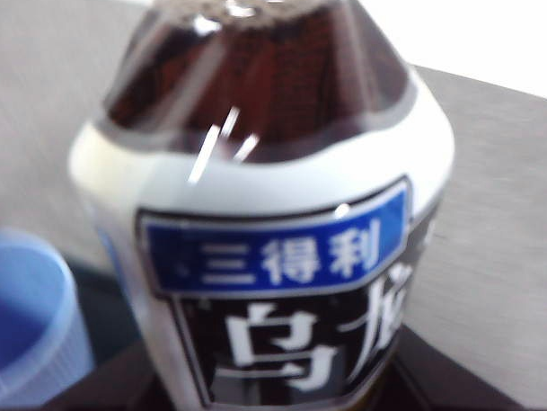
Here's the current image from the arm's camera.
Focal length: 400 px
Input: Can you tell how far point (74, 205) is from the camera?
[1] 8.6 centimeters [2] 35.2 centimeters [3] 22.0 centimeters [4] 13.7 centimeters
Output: 2
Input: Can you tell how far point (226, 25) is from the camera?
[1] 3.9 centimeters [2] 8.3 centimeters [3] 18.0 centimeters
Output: 2
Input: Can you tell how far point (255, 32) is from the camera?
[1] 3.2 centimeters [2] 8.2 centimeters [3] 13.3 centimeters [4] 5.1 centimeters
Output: 2
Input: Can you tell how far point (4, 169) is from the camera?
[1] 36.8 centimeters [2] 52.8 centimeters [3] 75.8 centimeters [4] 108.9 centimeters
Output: 1
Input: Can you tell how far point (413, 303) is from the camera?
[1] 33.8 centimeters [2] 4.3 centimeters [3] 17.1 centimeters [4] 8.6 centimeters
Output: 1
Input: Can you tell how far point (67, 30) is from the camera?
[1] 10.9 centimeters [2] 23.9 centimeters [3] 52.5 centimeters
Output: 3
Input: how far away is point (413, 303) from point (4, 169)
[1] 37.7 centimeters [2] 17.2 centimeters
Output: 1
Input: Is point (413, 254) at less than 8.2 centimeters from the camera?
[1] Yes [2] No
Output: 2
